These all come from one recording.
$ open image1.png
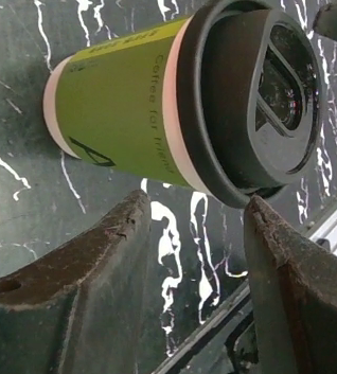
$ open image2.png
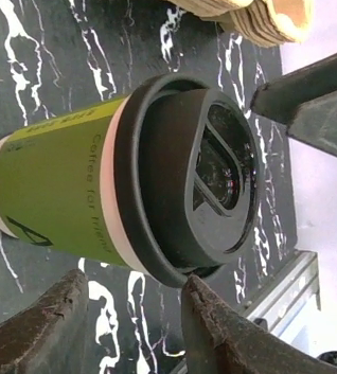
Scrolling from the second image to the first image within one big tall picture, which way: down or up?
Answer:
down
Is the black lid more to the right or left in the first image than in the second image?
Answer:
right
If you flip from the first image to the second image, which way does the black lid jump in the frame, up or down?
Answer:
down
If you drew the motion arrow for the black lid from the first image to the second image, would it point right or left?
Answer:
left
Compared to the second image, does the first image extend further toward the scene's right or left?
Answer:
left
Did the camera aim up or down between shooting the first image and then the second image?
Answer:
up
